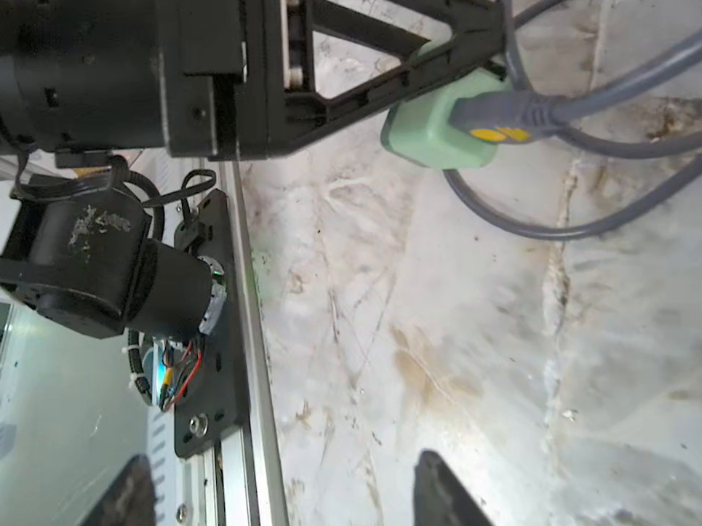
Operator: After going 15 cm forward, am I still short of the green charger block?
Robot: Nope.
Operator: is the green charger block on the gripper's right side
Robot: Yep.
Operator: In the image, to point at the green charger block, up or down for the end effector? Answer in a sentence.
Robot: To aim directly at the green charger block, the end effector must shift, in its own camera frame, up.
